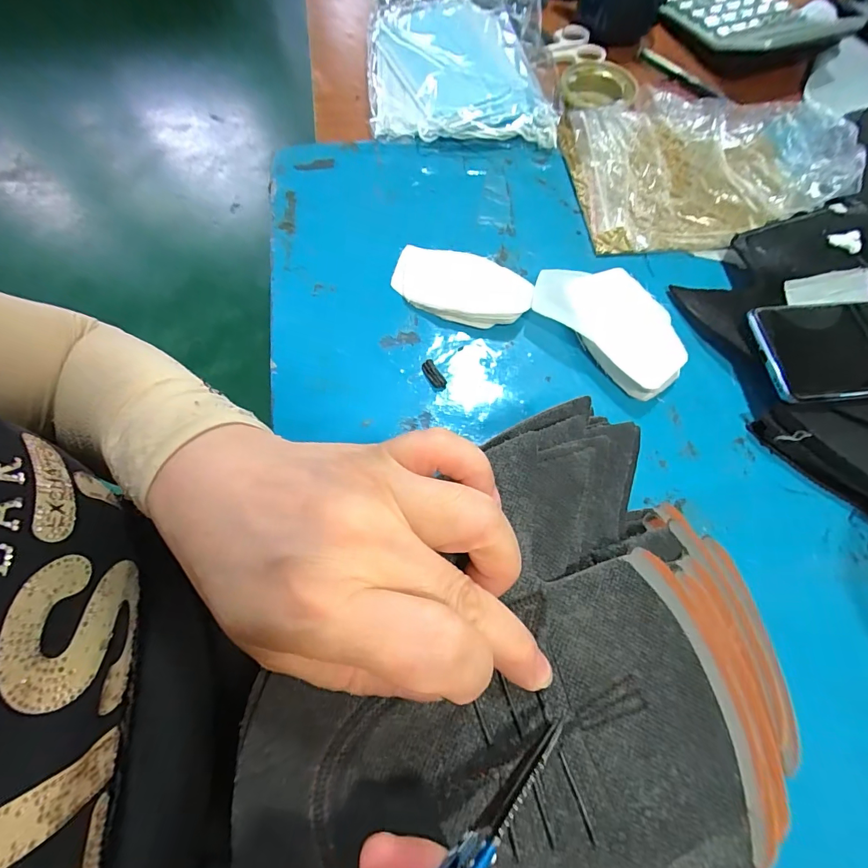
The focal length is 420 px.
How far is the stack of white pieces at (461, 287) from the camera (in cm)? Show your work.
Edges: (394, 270), (531, 306)
Real size ≈ 10.5 cm
Size in the image = √((531 − 394)² + (306 − 270)²) = 142 px
Depth = focal length × real size ÷ size in the image = 420 × 10.5 ÷ 142 = 31.1 cm
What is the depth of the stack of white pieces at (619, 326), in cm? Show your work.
Edges: (543, 269), (672, 383)
Real size ≈ 12.1 cm
Size in the image = √((672 − 543)² + (383 − 269)²) = 172 px
Depth = focal length × real size ÷ size in the image = 420 × 12.1 ÷ 172 = 29.5 cm
